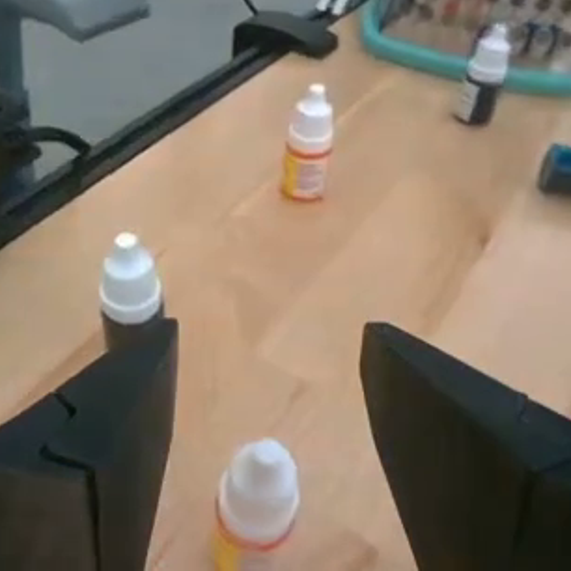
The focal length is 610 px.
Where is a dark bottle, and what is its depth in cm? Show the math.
Location: (127, 290)
Opposite edges: (99, 293), (160, 287)
Size in the image = sqrt((160 - 99)^2 + (293 - 287)^2) = 61 px
Real size: about 1.7 cm
Depth = focal length * real size / size in the image = 610 * 1.7 / 61 = 17.0 cm
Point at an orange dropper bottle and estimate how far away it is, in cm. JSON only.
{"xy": [258, 501], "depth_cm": 12.2}
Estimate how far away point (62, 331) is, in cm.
20.0
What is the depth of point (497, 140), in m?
0.300
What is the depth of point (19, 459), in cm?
5.8
